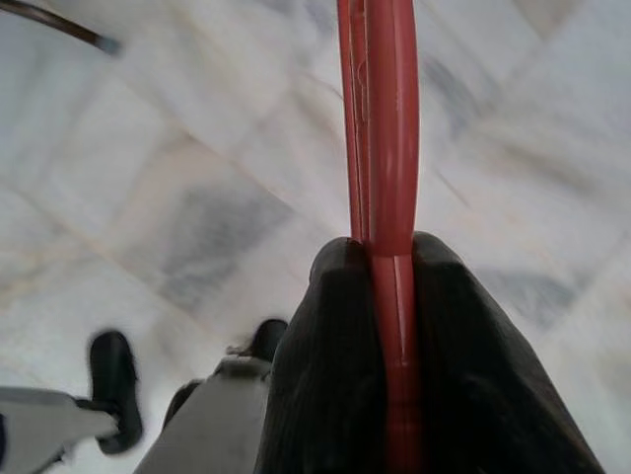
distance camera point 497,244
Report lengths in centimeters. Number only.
66.3
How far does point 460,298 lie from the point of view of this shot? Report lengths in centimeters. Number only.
6.6
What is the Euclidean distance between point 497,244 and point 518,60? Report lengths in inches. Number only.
12.5
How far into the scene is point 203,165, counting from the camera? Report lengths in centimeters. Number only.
67.1
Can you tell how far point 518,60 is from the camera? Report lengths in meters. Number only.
0.679
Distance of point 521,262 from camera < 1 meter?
yep
